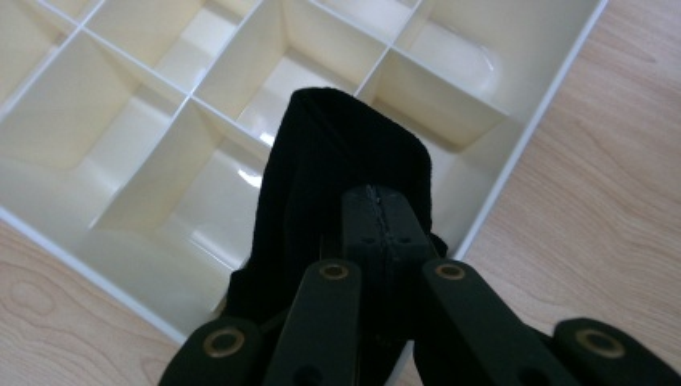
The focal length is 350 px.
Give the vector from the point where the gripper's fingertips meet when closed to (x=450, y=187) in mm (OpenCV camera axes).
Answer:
(46, -9, 60)

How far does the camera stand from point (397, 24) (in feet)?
0.651

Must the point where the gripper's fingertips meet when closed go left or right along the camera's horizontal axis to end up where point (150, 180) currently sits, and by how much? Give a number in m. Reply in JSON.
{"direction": "left", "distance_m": 0.089}

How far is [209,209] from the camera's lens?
180 millimetres

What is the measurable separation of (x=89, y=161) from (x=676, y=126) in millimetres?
320

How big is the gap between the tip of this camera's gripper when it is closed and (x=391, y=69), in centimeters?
7.8

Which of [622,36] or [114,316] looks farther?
[622,36]

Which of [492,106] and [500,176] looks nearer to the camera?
[500,176]

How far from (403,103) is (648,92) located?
14.3cm

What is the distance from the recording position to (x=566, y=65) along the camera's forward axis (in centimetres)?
11.2

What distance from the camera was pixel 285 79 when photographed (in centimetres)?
19.2

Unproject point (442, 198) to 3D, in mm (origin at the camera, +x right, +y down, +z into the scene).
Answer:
(52, 3, 176)

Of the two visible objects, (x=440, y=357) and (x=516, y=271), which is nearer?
(x=440, y=357)

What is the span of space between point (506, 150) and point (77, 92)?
0.184 metres

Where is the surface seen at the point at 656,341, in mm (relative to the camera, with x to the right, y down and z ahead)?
(157, 74, 173)

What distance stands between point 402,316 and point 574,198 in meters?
0.158

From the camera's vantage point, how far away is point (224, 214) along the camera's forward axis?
180mm

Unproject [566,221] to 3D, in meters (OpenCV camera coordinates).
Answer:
(0.119, 0.015, 0.183)

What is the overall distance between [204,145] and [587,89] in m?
0.211

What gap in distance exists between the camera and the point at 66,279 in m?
0.176

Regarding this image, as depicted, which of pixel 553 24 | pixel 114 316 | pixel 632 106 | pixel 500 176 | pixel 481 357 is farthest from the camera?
pixel 632 106

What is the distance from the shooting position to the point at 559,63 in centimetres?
11.7

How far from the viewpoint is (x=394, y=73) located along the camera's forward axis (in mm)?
159

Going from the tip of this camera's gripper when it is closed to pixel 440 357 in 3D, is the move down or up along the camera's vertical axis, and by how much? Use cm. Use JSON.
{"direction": "down", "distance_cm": 2.3}

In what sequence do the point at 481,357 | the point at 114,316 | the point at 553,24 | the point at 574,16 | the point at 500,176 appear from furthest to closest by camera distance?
the point at 114,316, the point at 553,24, the point at 574,16, the point at 500,176, the point at 481,357

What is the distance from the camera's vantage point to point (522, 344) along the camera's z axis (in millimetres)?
51

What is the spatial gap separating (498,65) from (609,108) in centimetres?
6.7
